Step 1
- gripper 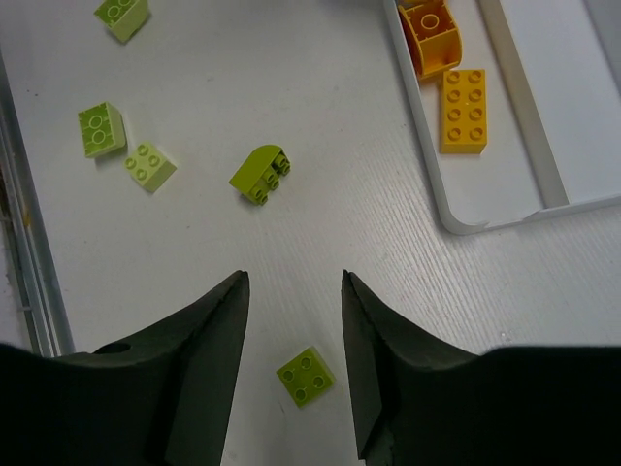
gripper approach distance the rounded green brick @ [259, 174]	148 mm
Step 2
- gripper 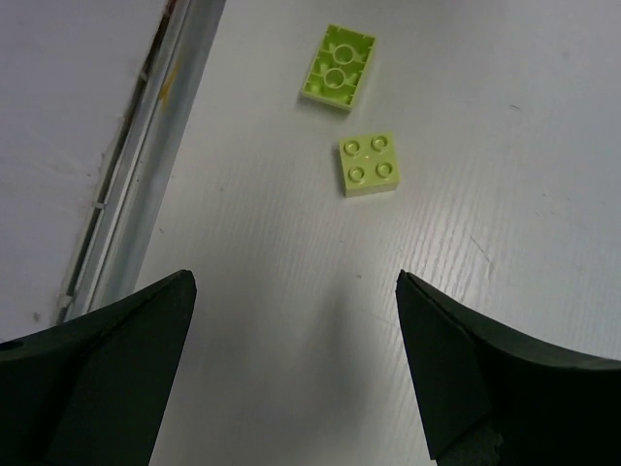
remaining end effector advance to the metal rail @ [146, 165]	117 mm
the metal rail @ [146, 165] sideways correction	106 mm to the left
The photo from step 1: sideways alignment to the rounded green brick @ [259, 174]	35 mm to the left
